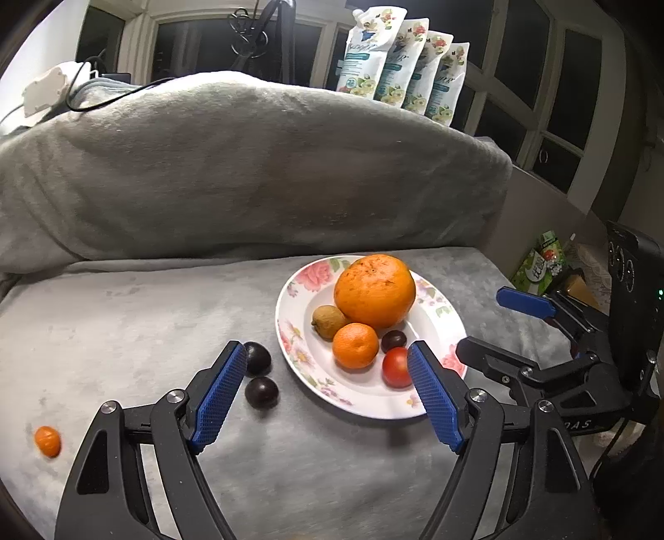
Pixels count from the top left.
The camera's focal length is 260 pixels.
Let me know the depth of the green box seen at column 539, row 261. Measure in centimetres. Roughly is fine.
55

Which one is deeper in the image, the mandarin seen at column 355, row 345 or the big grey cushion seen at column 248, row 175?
big grey cushion

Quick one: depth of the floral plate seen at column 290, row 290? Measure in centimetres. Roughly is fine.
22

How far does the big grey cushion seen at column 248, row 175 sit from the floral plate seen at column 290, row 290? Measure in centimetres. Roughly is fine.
12

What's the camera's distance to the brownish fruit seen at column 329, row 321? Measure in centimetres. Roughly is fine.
21

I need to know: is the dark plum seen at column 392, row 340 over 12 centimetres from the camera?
yes

